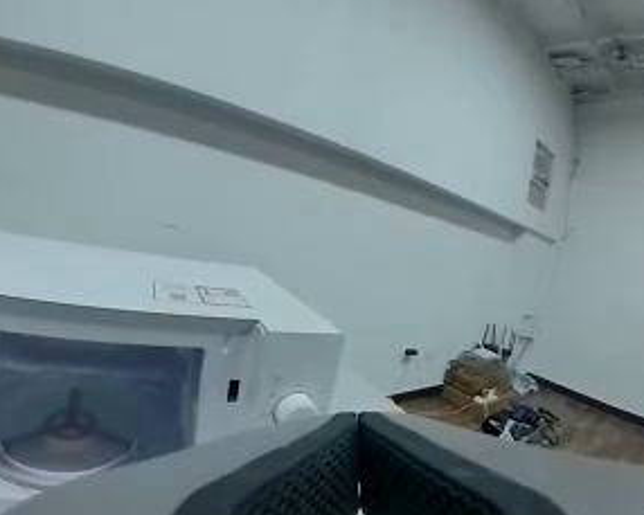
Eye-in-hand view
(1) Measure how far point x=552, y=383 and point x=419, y=91 are from each other. [meters]
Solution: My estimate is 2.91 meters.
(2) In this image, is point x=217, y=199 over 3 meters away from the camera?
Solution: No
(3) What is the distance between point x=460, y=261 and point x=464, y=48, measured point to point, in meters?
Solution: Best guess: 1.40 meters.
(4) So how far away from us is point x=552, y=383 in this picture, in meters?
Solution: That's 2.72 meters.
